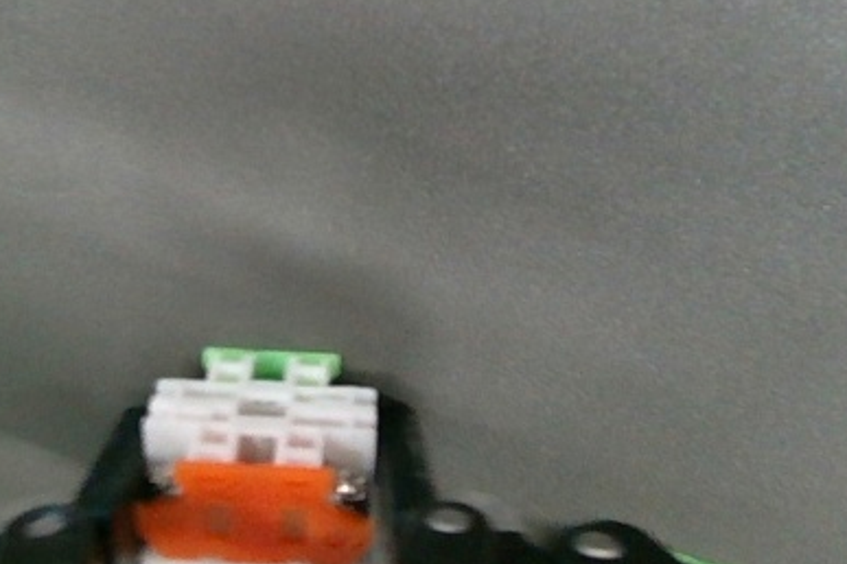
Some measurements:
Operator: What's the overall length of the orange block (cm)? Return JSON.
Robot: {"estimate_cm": 3.6}
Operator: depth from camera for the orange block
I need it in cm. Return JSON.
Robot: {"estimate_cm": 12.9}
